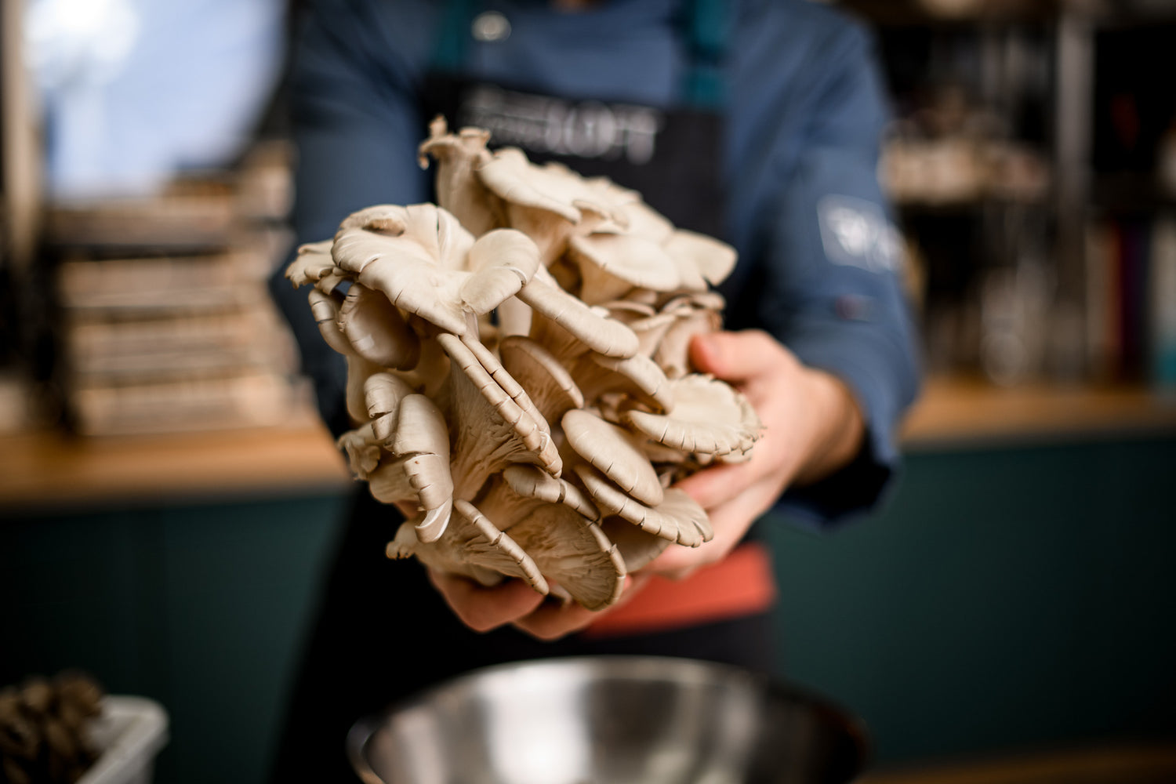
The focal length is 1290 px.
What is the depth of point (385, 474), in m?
0.624
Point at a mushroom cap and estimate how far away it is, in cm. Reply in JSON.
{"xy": [433, 261], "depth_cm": 60.8}
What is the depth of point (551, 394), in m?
0.616
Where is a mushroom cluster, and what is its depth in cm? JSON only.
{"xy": [526, 371], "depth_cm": 61.3}
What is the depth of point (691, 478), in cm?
66.8
